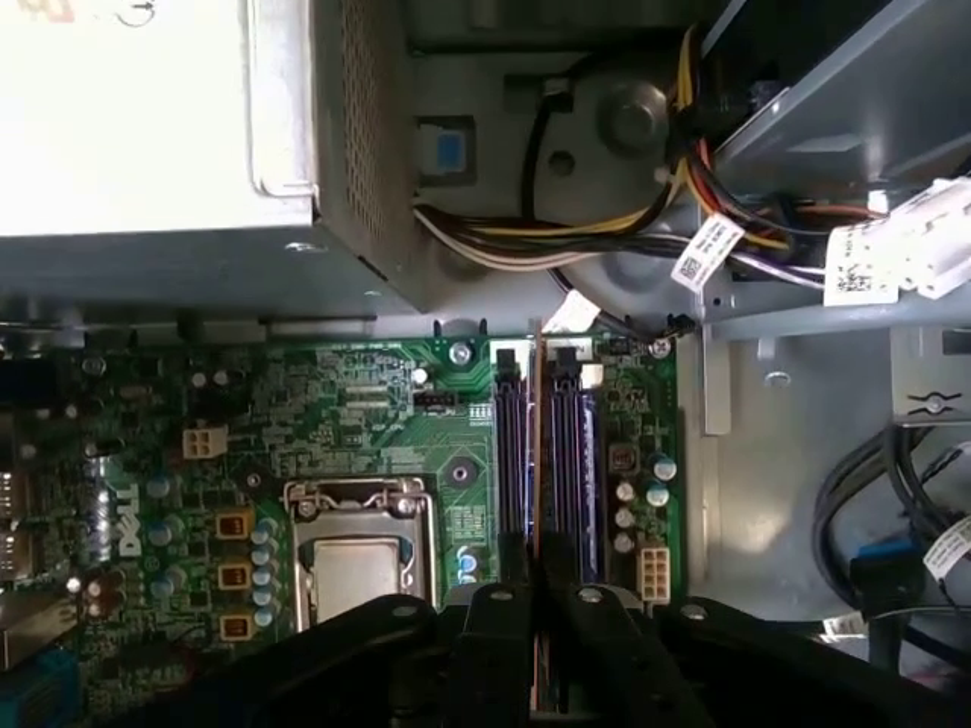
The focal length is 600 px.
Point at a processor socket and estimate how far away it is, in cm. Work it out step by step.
Location: (366, 539)
Edges: (295, 556), (436, 540)
Apparent span = √((436 − 295)² + (556 − 540)²) = 142 px
True span ≈ 5.1 cm
Distance from the camera = focal length × true span / apparent span = 600 × 5.1 / 142 = 21.5 cm
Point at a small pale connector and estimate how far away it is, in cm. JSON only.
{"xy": [204, 443], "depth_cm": 20.6}
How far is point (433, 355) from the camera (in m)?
0.217
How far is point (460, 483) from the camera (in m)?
0.218
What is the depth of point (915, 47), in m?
0.110
